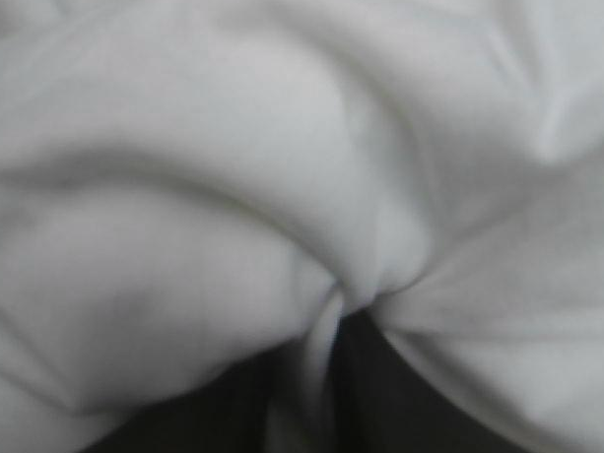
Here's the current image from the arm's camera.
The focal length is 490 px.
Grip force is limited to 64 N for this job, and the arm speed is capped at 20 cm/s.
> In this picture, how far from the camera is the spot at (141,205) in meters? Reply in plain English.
I'd estimate 0.103 m.
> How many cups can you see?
None in view.
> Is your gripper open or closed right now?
I can't tell, because no part of my gripper can be made out in this view.
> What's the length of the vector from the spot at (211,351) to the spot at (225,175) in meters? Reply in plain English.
I'd say 0.034 m.
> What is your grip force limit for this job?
My grip force limit is 64 N.
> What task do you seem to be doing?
I seem to be handling some fabric, but the exact task isn't clear from this close-up.
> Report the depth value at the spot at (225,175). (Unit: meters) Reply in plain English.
Depth: 0.099 m.
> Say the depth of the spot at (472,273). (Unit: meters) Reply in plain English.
Depth: 0.114 m.
